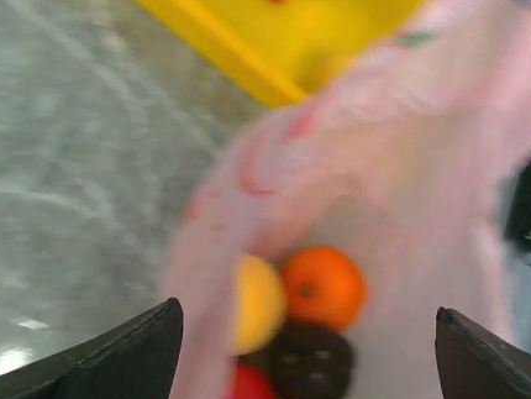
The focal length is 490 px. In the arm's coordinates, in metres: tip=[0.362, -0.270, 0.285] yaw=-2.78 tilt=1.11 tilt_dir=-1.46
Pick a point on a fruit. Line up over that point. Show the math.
Fruit: pixel (304, 368)
Spot straight below the gripper: (173, 331)
Error right in the picture: about 0.074 m
Error up in the picture: about -0.025 m
Picture right, in the arm's axes = (cos(yaw), sin(yaw)) = (cos(-2.78), sin(-2.78)) = (-0.935, -0.354)
Picture up, in the arm's axes = (-sin(yaw), cos(yaw)) = (0.354, -0.935)
Move = error right * picture right + error up * picture up = 0.074 * (-0.935, -0.354) + (-0.025) * (0.354, -0.935) = (-0.078, -0.003) m
New position = tip + move = (0.362, -0.270) + (-0.078, -0.003) = (0.284, -0.273) m
Distance to move = sqrt((-0.078)^2 + (-0.003)^2) = 0.078 m
Lined up before moving (within 0.02 m)? 0.078 >= 0.02, so no
